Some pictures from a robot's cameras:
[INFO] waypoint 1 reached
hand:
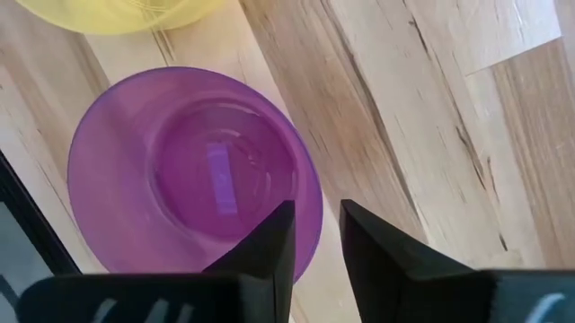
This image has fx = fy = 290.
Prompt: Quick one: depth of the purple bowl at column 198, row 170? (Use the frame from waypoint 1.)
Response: 17.3 cm

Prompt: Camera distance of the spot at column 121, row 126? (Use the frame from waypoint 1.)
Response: 15.4 cm

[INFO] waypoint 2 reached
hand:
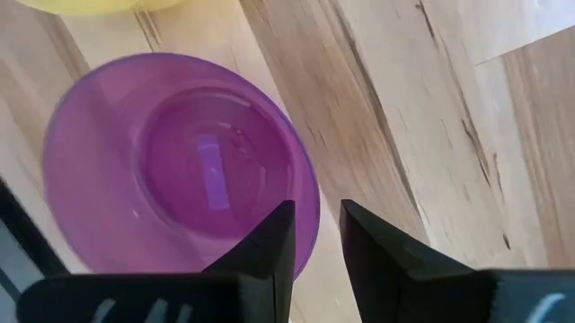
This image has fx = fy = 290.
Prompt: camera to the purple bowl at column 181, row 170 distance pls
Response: 16.5 cm

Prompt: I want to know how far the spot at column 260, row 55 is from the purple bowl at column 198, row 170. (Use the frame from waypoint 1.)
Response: 7.5 cm

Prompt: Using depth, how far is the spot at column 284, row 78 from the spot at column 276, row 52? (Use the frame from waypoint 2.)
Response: 1.2 cm

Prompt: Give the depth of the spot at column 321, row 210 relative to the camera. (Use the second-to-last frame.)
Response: 16.6 cm

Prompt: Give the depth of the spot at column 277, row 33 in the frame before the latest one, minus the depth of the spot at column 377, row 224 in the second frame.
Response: 6.7 cm

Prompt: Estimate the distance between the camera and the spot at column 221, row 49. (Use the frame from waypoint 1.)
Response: 15.4 cm

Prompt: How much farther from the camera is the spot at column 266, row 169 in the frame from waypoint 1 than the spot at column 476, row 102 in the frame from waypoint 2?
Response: 3.0 cm

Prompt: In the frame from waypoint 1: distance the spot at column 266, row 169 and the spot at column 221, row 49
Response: 6.9 cm

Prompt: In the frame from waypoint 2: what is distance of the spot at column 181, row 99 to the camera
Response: 15.1 cm

